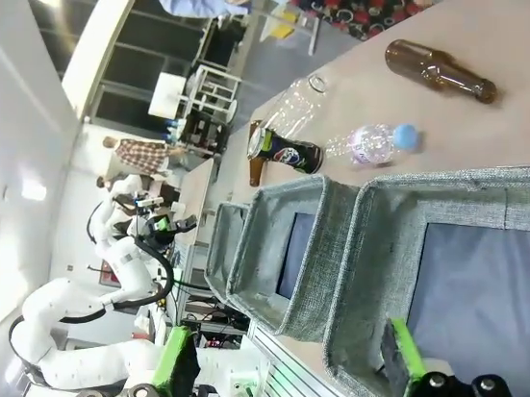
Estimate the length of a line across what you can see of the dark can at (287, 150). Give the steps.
Physical size ≈ 14.0 cm
Edges: (250, 141), (322, 159)
Size in the image = √((322 - 250)² + (159 - 141)²) = 74 px
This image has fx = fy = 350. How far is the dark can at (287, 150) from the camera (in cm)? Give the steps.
Depth = focal length · physical size / size in the image = 350 · 14.0 / 74 = 66.2 cm
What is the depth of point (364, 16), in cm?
98.3
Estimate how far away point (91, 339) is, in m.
4.52
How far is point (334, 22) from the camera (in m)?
1.01
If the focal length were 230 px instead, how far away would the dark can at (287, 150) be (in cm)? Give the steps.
Depth = focal length · physical size / size in the image = 230 · 14.0 / 74 = 43.5 cm
